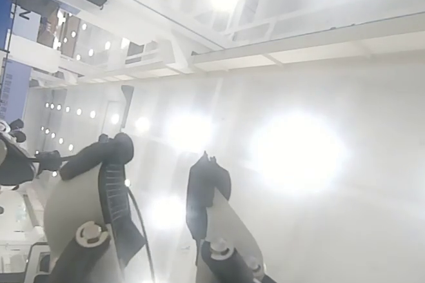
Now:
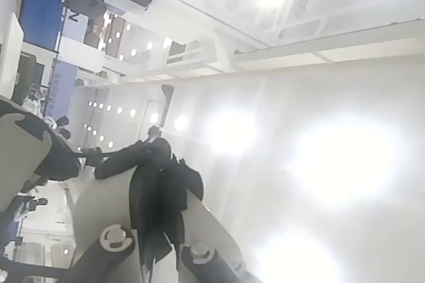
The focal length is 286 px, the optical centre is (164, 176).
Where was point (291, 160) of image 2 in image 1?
[249, 157]
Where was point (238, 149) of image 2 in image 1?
[199, 148]
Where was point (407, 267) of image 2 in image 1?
[353, 251]
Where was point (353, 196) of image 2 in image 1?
[305, 188]
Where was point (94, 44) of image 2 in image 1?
[48, 43]
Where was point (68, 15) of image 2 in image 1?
[18, 12]
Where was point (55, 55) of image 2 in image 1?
[5, 54]
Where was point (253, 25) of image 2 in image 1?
[207, 27]
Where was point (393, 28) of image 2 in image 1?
[332, 32]
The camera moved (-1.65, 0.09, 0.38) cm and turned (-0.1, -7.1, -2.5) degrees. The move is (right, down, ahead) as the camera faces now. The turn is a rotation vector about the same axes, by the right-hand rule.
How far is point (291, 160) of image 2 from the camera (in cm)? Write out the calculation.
In image 1: (249, 157)
Lens distortion: small
Without the rotation = (249, 157) rotated by (0.1, 7.1, 2.5) degrees = (290, 160)
Shift in x = 290 - 291 = -1 px, too small to triangulate
Estimated depth ~ 430.8 cm
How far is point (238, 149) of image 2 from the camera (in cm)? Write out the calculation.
In image 1: (199, 148)
Lens distortion: small
Without the rotation = (199, 148) rotated by (0.1, 7.1, 2.5) degrees = (237, 149)
Shift in x = 237 - 238 = -1 px, too small to triangulate
Estimated depth ~ 515.1 cm
